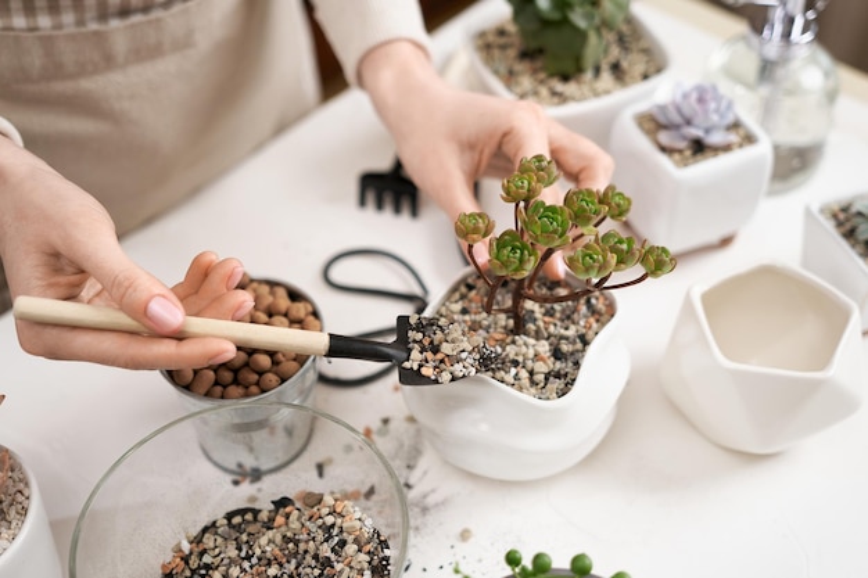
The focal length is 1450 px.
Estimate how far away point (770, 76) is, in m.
0.87
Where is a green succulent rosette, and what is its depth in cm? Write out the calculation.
Position in the image: (547, 223)
Edge pixels: (519, 209), (569, 236)
Span in pixels = √((569 - 519)² + (236 - 209)²) = 57 px
True span ≈ 2.5 cm
Depth = focal length · true span / span in pixels = 1450 · 2.5 / 57 = 63.6 cm
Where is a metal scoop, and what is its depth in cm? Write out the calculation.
Position in the image: (233, 333)
Edge pixels: (13, 308), (454, 379)
Span in pixels = √((454 - 13)² + (379 - 308)²) = 447 px
True span ≈ 20.4 cm
Depth = focal length · true span / span in pixels = 1450 · 20.4 / 447 = 66.2 cm
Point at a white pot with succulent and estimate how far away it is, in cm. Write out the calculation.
Position in the image: (530, 333)
Edge pixels: (480, 474), (585, 189)
Span in pixels = √((585 - 480)² + (474 - 189)²) = 304 px
True span ≈ 14.7 cm
Depth = focal length · true span / span in pixels = 1450 · 14.7 / 304 = 70.1 cm
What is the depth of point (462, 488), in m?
0.73
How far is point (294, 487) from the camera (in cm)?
72.8
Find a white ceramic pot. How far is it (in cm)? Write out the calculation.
Position in the image: (522, 419)
Edge pixels: (424, 435), (619, 394)
Span in pixels = √((619 - 424)² + (435 - 394)²) = 199 px
True span ≈ 9.6 cm
Depth = focal length · true span / span in pixels = 1450 · 9.6 / 199 = 69.9 cm
